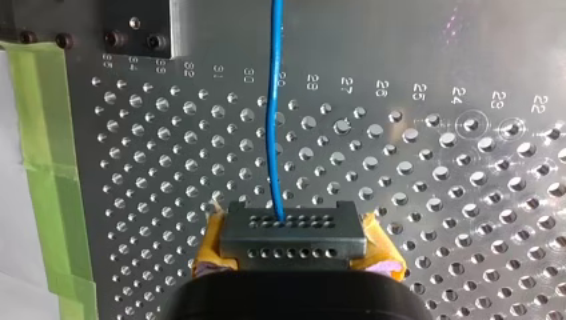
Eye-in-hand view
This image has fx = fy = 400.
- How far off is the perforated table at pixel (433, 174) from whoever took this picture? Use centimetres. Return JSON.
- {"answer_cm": 23.4}
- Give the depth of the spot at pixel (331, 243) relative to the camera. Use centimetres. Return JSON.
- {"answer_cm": 11.8}
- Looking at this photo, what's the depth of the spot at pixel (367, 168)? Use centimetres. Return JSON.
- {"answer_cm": 24.4}
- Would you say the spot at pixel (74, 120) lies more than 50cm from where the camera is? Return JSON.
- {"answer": false}
